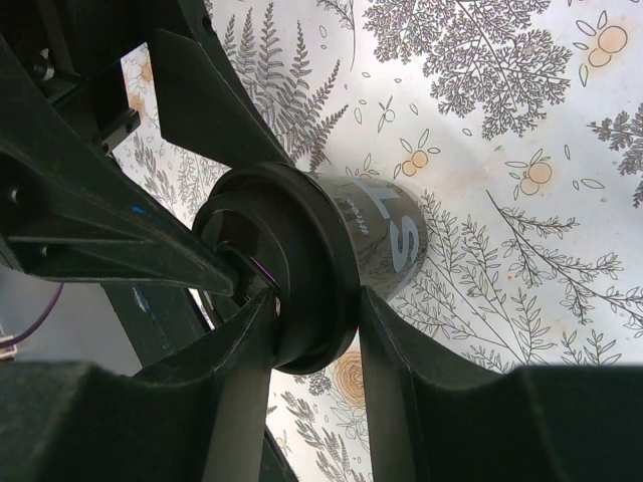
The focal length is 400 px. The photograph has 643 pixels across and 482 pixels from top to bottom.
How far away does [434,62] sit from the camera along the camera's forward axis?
0.209m

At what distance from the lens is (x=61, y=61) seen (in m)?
0.142

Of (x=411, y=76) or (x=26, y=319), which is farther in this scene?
(x=26, y=319)

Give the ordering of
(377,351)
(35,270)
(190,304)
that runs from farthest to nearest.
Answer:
(190,304)
(35,270)
(377,351)

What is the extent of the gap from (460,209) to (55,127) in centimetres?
18.1

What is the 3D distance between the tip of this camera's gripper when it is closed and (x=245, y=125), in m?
0.091

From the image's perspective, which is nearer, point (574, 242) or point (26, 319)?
point (574, 242)

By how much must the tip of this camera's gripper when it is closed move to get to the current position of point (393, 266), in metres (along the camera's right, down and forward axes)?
(0.034, -0.010, 0.030)

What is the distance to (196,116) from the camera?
189mm

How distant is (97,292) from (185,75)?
0.379m

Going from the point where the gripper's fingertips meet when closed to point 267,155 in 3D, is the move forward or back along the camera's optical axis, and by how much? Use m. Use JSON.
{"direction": "forward", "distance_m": 0.045}

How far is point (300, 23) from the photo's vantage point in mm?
255

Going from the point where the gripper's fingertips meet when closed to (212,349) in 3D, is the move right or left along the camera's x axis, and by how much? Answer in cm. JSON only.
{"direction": "left", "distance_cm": 2.3}

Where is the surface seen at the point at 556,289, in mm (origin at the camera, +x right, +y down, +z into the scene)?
(113, 21, 189)

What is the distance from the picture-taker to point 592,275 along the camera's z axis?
0.180 metres

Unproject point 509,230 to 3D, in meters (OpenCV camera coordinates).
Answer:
(0.095, -0.008, 0.198)

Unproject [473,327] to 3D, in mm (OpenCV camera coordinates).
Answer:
(83, 45, 214)

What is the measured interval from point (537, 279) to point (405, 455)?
15.9 centimetres

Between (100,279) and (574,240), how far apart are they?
207 millimetres

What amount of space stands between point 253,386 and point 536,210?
16.2 centimetres

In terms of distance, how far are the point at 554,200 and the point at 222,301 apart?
16.0 centimetres

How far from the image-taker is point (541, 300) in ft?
0.635

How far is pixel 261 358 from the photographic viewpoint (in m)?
0.106

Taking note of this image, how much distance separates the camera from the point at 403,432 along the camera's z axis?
0.065 meters

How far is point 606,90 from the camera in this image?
0.555 feet

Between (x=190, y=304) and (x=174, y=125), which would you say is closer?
(x=174, y=125)

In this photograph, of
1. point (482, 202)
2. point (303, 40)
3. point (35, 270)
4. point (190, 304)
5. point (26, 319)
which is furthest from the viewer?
point (26, 319)
